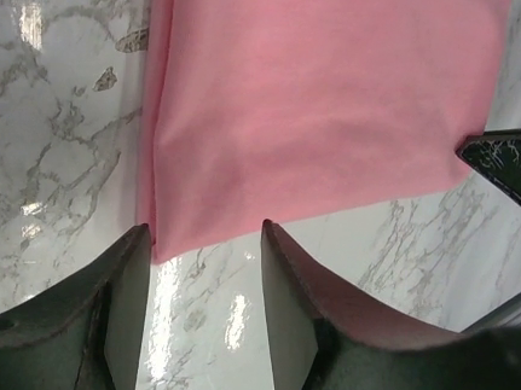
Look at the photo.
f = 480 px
distance from fingertips to the pink cloth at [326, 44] = 8.8cm
